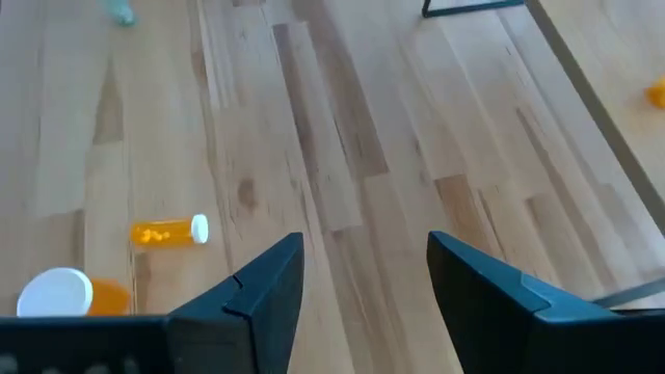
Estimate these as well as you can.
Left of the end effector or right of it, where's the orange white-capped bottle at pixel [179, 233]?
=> left
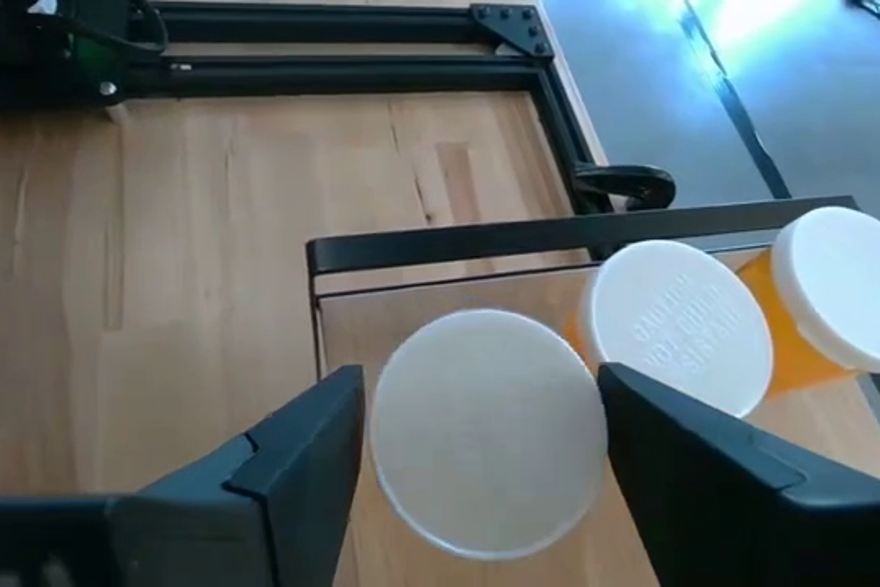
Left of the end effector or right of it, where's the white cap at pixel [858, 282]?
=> right
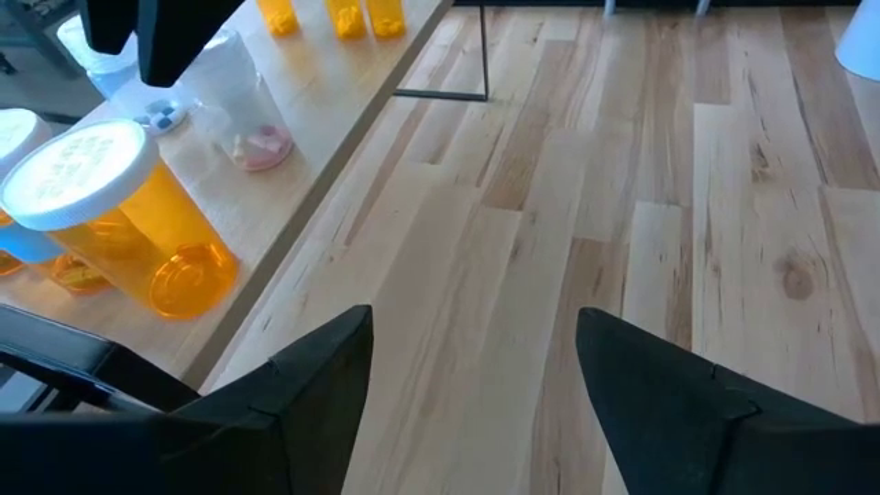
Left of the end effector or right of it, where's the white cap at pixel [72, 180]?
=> left
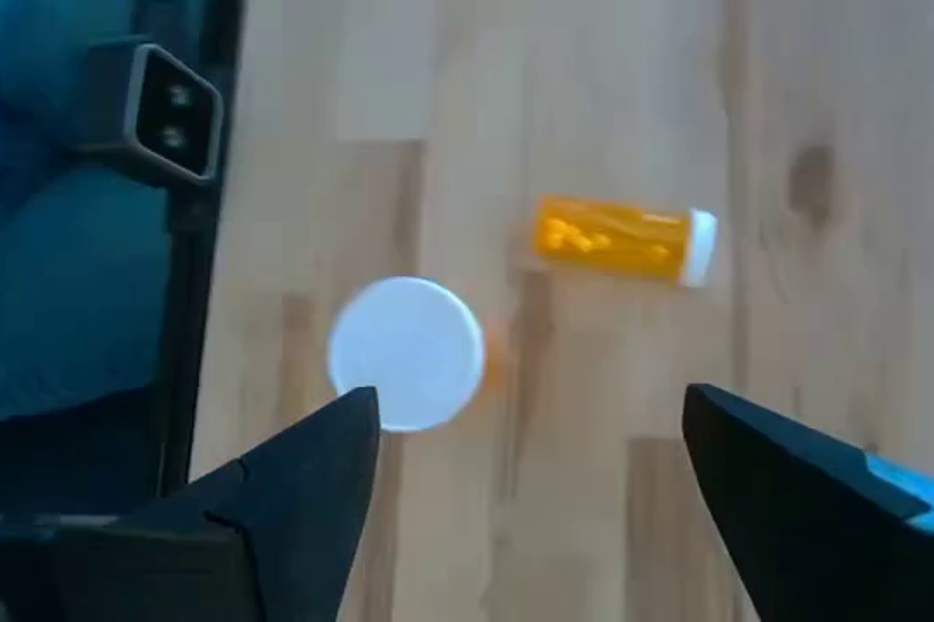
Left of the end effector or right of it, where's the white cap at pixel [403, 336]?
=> left
